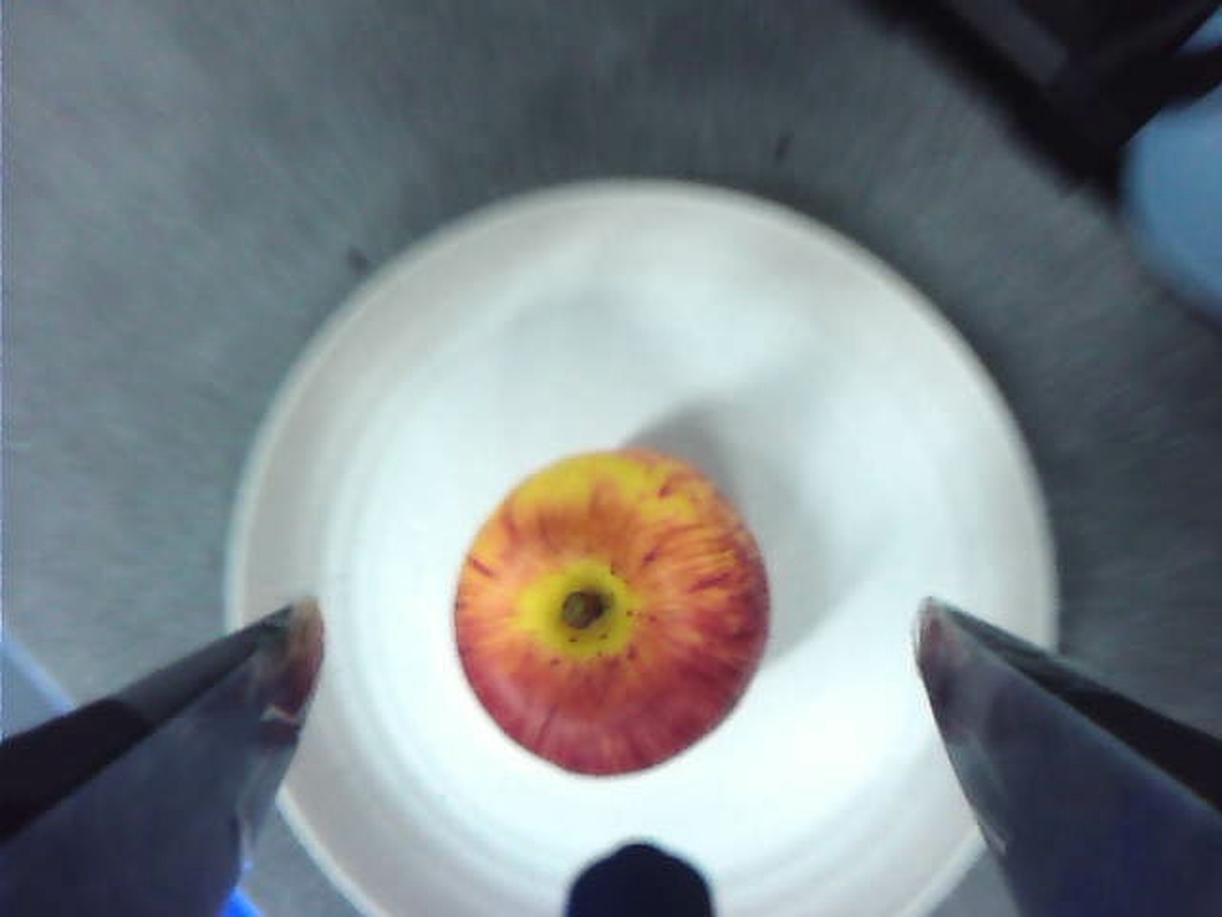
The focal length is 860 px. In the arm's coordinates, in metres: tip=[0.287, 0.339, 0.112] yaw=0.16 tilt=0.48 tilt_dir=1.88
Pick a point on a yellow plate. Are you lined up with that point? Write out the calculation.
Yellow plate: pixel (422, 383)
Spot straight below the gripper: (637, 608)
Offset right in the picture ~ -0.064 m
Offset up in the picture ~ 0.057 m
Picture right, in the arm's axes = (cos(yaw), sin(yaw)) = (cos(0.16), sin(0.16)) = (0.987, 0.159)
Picture up, in the arm's axes = (-sin(yaw), cos(yaw)) = (-0.159, 0.987)
Move = offset right * picture right + offset up * picture up = -0.064 * (0.987, 0.159) + 0.057 * (-0.159, 0.987) = (-0.072, 0.046) m
New position = tip + move = (0.287, 0.339) + (-0.072, 0.046) = (0.215, 0.385) m
Distance to move = sqrt((-0.072)**2 + 0.046**2) = 0.085 m
Lined up (within 0.02 m)? 0.085 >= 0.02, so no
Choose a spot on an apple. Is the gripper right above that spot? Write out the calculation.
Apple: pixel (611, 610)
Spot straight below the gripper: (637, 608)
Offset right in the picture ~ -0.005 m
Offset up in the picture ~ 0.000 m
Picture right, in the arm's axes = (cos(yaw), sin(yaw)) = (cos(0.16), sin(0.16)) = (0.987, 0.159)
Picture up, in the arm's axes = (-sin(yaw), cos(yaw)) = (-0.159, 0.987)
Move = offset right * picture right + offset up * picture up = -0.005 * (0.987, 0.159) + 0.000 * (-0.159, 0.987) = (-0.005, -0.001) m
New position = tip + move = (0.287, 0.339) + (-0.005, -0.001) = (0.282, 0.338) m
Distance to move = sqrt((-0.005)**2 + (-0.001)**2) = 0.005 m
Lined up (within 0.02 m)? 0.005 < 0.02, so yes
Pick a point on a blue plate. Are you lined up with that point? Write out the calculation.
Blue plate: pixel (1173, 190)
Spot straight below the gripper: (637, 608)
Offset right in the picture ~ 0.125 m
Offset up in the picture ~ 0.098 m
Picture right, in the arm's axes = (cos(yaw), sin(yaw)) = (cos(0.16), sin(0.16)) = (0.987, 0.159)
Picture up, in the arm's axes = (-sin(yaw), cos(yaw)) = (-0.159, 0.987)
Move = offset right * picture right + offset up * picture up = 0.125 * (0.987, 0.159) + 0.098 * (-0.159, 0.987) = (0.108, 0.117) m
New position = tip + move = (0.287, 0.339) + (0.108, 0.117) = (0.395, 0.456) m
Distance to move = sqrt(0.108**2 + 0.117**2) = 0.159 m
Lined up (within 0.02 m)? 0.159 >= 0.02, so no
